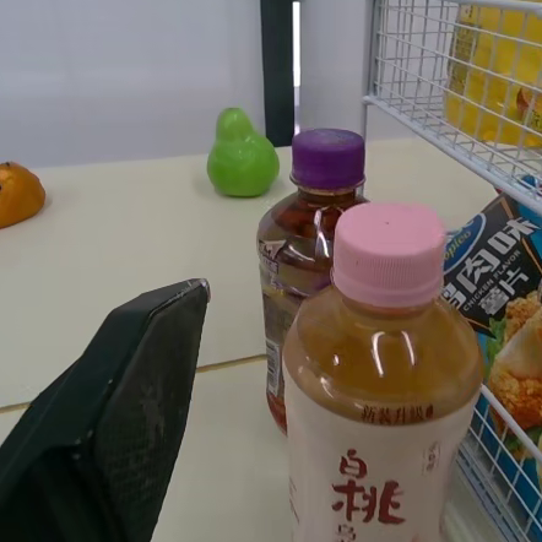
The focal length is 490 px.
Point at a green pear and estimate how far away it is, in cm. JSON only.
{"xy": [242, 158], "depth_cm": 48.1}
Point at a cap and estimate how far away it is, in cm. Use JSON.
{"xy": [389, 244], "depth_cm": 11.8}
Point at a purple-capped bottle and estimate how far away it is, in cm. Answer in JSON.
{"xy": [297, 228], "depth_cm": 19.9}
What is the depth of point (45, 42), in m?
0.631
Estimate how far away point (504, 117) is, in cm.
19.8
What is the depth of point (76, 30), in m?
0.637
